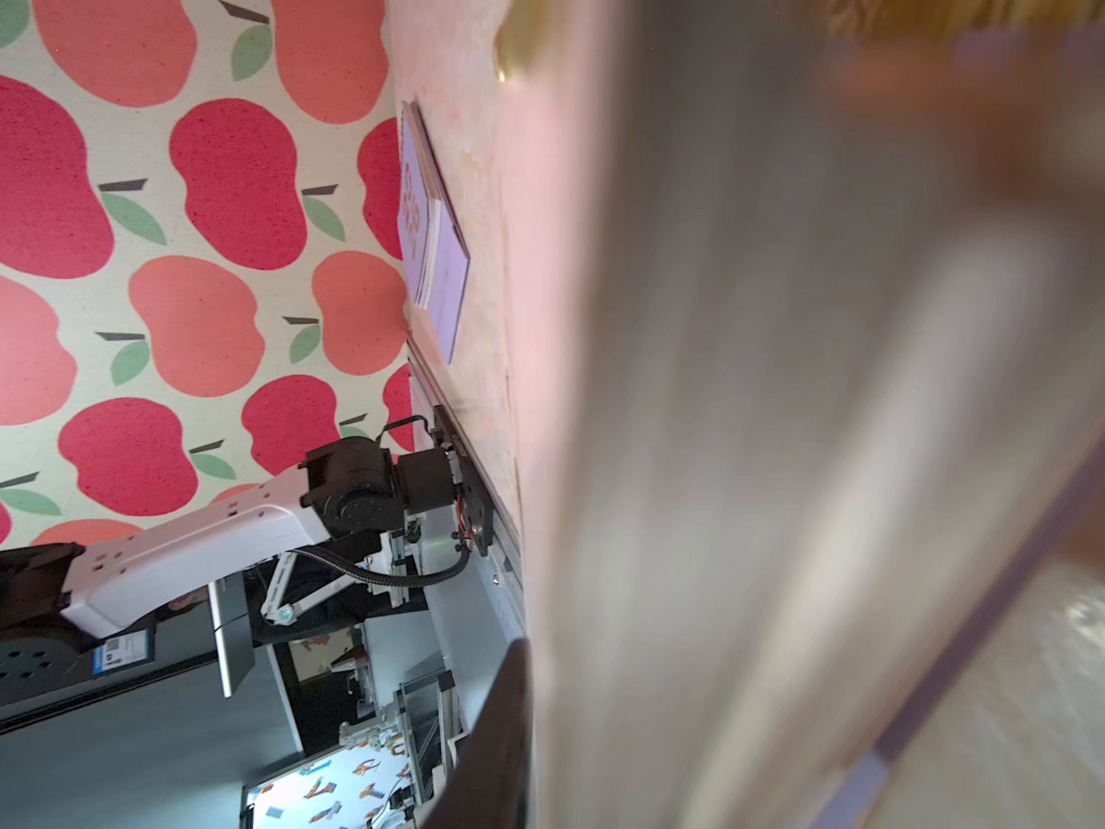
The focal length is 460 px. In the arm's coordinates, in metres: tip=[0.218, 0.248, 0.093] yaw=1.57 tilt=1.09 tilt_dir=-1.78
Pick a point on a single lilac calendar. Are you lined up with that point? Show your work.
Single lilac calendar: at (435, 236)
Spot straight below the gripper: (829, 551)
Error right in the picture ~ -0.417 m
Error up in the picture ~ 0.097 m
Picture right, in the arm's axes = (cos(yaw), sin(yaw)) = (cos(1.57), sin(1.57)) = (0.001, 1.000)
Picture up, in the arm's axes = (-sin(yaw), cos(yaw)) = (-1.000, 0.001)
Move = error right * picture right + error up * picture up = -0.417 * (0.001, 1.000) + 0.097 * (-1.000, 0.001) = (-0.097, -0.417) m
New position = tip + move = (0.218, 0.248) + (-0.097, -0.417) = (0.121, -0.169) m
Length of the move = sqrt((-0.097)**2 + (-0.417)**2) = 0.428 m
Lined up (within 0.02 m)? 0.428 >= 0.02, so no
